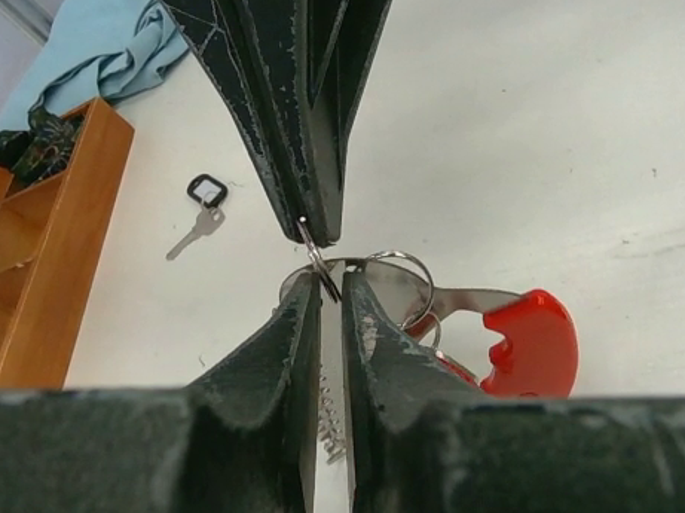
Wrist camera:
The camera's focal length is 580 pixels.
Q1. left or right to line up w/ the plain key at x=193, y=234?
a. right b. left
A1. b

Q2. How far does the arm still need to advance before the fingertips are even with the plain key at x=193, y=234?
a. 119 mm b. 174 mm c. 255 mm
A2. b

